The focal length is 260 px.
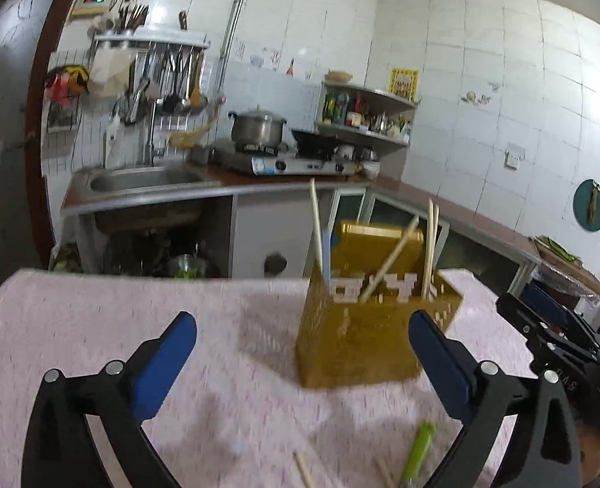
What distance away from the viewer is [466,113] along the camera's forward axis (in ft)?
4.617

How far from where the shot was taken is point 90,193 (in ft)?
2.034

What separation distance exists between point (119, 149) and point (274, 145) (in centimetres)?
75.4

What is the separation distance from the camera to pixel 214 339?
289mm

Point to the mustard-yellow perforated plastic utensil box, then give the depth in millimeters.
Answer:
(355, 344), 226 millimeters

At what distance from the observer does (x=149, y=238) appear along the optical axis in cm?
104.6

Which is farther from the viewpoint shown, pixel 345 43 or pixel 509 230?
pixel 345 43

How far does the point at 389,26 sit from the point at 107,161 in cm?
236.3

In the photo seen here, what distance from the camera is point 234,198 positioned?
0.937 meters

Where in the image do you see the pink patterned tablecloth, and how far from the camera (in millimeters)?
[91, 309], 267 millimeters

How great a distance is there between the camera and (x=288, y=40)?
1.301m

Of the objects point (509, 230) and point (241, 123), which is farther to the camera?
point (509, 230)

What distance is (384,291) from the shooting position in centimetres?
29.4

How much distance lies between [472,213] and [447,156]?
481mm

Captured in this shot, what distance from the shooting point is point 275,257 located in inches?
51.52

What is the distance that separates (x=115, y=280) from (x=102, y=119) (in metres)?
1.028

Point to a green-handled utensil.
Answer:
(417, 452)

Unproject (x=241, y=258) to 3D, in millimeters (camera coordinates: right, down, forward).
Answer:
(-259, 65, 1136)

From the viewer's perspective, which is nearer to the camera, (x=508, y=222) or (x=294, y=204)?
(x=294, y=204)

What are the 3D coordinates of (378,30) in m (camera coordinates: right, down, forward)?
(0.703, -1.905, 1.661)
